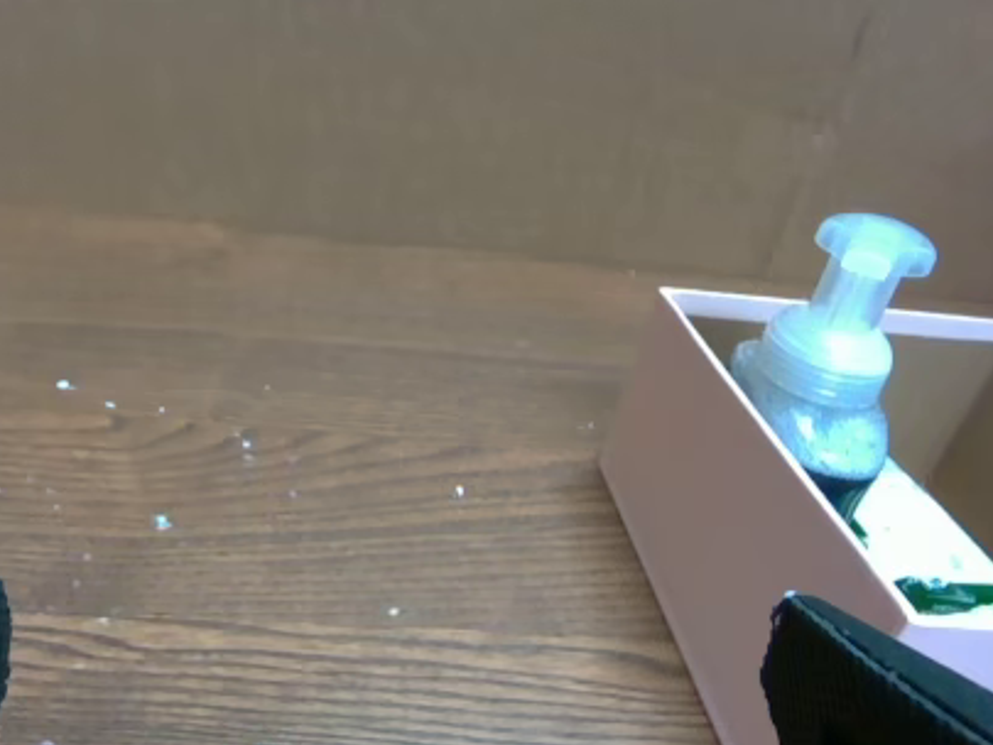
Q1. I need to line up with the bottle at pixel (807,373). How far sideways? Report lengths in cm. Leave out the unit. Count right as positive.
A1. 14.9

Q2. Please estimate how far the bottle at pixel (807,373) lies ahead of the gripper tips along its pointing axis. Report lengths in cm. Leave out the unit.
A2. 17.4

